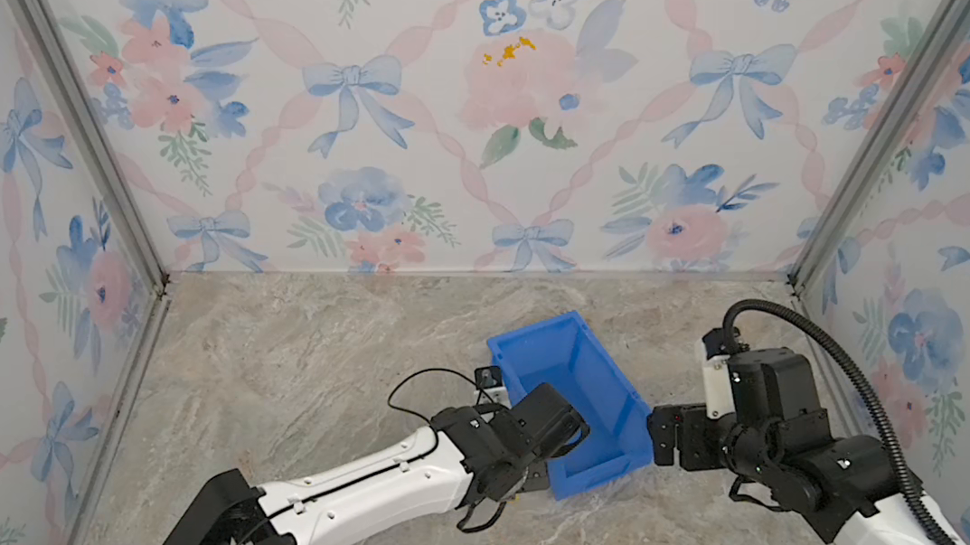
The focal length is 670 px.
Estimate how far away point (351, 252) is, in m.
1.22
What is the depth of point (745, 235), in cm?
119.4
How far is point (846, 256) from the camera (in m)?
1.15
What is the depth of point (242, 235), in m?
1.19
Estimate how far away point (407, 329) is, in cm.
115.3
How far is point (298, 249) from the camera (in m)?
1.21
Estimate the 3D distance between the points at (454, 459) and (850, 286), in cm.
90.7
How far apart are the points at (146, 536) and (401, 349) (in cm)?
46.8
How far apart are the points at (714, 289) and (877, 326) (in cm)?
25.6
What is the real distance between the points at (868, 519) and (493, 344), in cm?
56.3
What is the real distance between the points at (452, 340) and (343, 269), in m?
0.26
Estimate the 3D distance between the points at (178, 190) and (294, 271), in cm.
23.8
